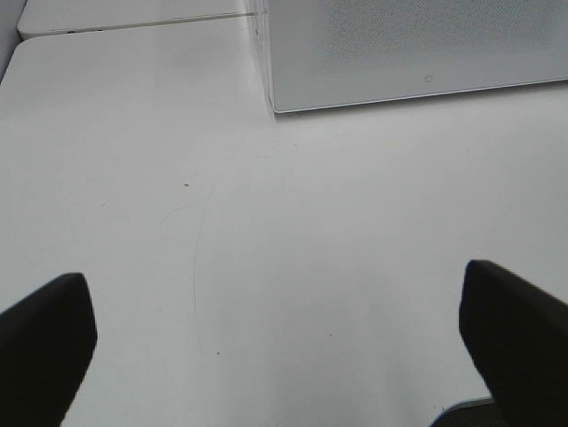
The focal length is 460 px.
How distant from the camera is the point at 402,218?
43.8 centimetres

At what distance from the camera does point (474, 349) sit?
11.9cm

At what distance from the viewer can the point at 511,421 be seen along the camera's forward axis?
0.105 m

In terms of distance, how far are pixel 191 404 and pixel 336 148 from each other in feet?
0.947

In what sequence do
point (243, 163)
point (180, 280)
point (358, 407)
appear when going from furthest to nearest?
point (243, 163) → point (180, 280) → point (358, 407)

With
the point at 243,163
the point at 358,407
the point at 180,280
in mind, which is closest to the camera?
the point at 358,407

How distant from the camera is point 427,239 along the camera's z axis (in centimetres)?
42.3

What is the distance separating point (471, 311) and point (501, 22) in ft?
1.436

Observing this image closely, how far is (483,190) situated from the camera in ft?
1.489

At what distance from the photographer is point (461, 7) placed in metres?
0.440

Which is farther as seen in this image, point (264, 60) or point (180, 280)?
point (264, 60)

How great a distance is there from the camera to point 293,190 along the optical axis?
467 millimetres

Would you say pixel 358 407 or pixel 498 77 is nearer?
pixel 358 407

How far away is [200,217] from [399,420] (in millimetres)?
245

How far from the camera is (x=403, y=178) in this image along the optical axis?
18.40 inches

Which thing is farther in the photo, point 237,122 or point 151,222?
point 237,122

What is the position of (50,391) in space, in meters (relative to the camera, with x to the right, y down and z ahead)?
(-0.050, 0.038, 0.101)

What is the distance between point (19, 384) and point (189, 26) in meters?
0.658

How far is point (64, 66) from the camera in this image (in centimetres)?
61.9

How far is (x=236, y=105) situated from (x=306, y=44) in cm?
13.9

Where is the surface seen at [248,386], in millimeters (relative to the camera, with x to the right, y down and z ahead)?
(-27, 129, 351)

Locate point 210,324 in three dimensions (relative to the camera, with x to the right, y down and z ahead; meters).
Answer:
(-0.061, 0.091, 0.382)

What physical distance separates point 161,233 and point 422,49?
0.322 m
